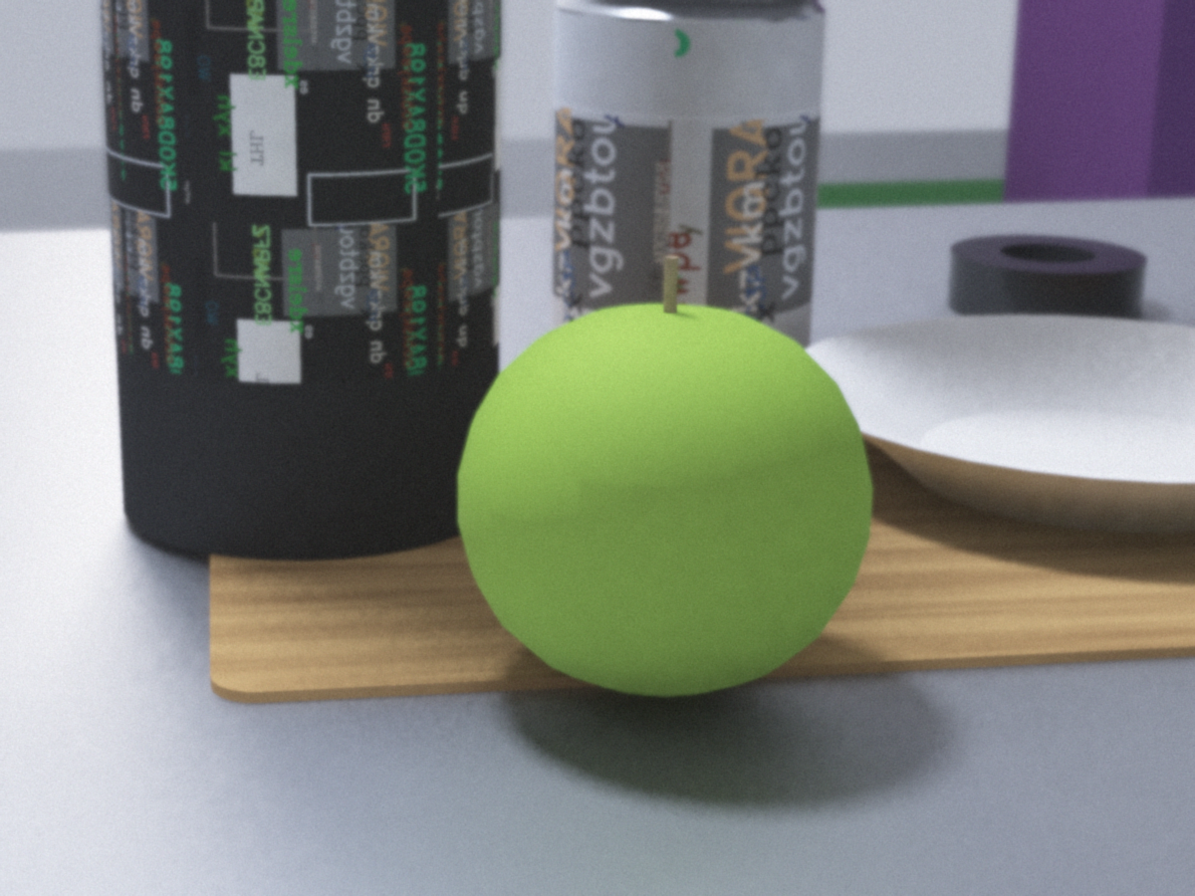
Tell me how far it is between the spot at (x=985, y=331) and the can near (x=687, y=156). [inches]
4.1 inches
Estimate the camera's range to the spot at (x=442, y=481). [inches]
18.7 inches
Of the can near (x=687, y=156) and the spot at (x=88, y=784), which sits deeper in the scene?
the can near (x=687, y=156)
